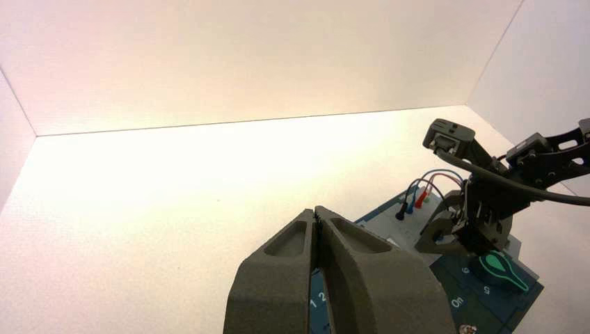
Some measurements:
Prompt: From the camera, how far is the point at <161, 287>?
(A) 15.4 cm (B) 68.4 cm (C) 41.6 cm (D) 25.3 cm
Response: (C) 41.6 cm

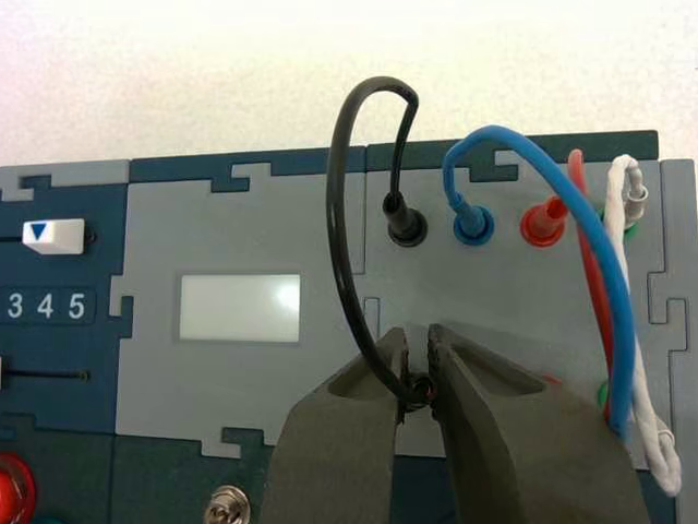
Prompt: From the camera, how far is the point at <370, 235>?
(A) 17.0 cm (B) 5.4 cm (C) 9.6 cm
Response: (A) 17.0 cm

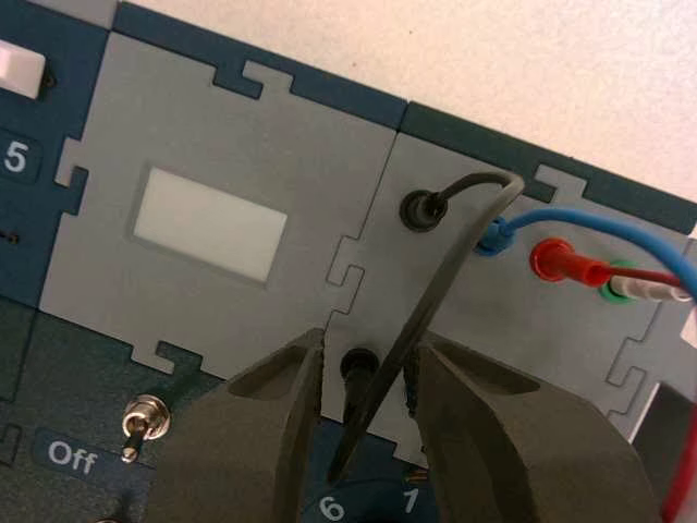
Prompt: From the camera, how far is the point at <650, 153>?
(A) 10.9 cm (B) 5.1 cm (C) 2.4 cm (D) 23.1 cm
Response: (D) 23.1 cm

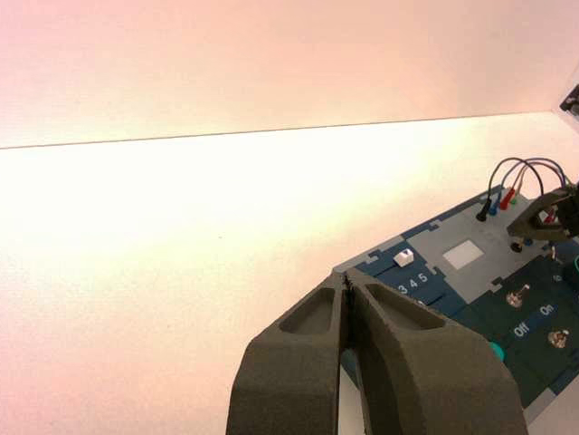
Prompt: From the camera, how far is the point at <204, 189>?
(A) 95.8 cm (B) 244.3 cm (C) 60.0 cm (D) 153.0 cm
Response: (C) 60.0 cm

